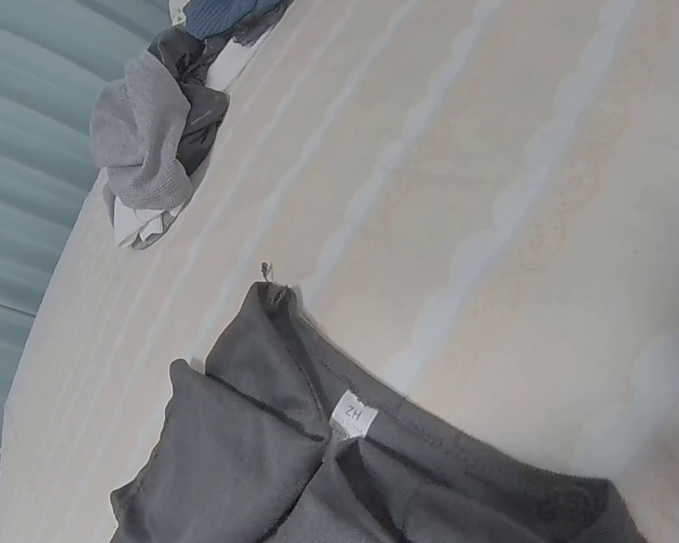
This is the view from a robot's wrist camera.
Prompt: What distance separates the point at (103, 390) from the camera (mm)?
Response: 357 millimetres.

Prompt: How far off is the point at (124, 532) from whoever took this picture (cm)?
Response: 19.7 centimetres.

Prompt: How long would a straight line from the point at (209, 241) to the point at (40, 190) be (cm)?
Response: 140.1 centimetres.

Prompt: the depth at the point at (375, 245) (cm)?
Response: 19.2 centimetres.

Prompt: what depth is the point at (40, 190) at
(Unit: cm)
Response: 123.5 centimetres.

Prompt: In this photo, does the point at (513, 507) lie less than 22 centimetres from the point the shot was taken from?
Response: Yes.

